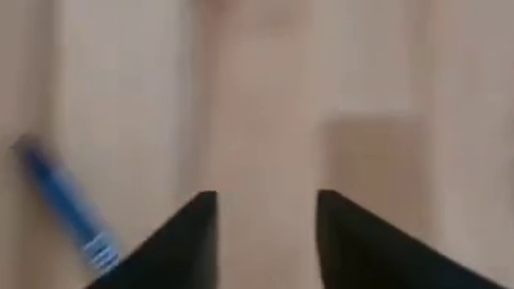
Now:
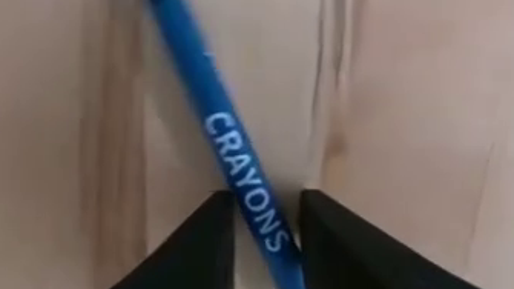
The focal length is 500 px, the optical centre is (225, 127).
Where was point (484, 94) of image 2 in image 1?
[289, 219]
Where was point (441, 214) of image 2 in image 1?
out of view
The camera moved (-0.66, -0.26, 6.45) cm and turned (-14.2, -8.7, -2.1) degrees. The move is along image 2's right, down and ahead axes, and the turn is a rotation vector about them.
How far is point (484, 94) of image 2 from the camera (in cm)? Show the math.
In image 1: (289, 219)
Lens distortion: small
Corrected for the turn = (289, 219) rotated by (14.2, 8.7, 2.1) degrees = (366, 98)
Disparity in x = 366 - 484 = -118 px
Pixels from centre = 366 - 225 = 141 px
Depth = (focal length × move right - pixels from centre × move ahead) / disparity = (500 × (-0.66) - 141 × 6.45) / (-118) = (-330 - 909.45) / (-118) = -1239.45 / (-118) = 10.5 cm
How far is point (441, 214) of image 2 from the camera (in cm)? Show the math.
In image 1: out of view, so can't triangulate
Depth ≈ 10.6 cm
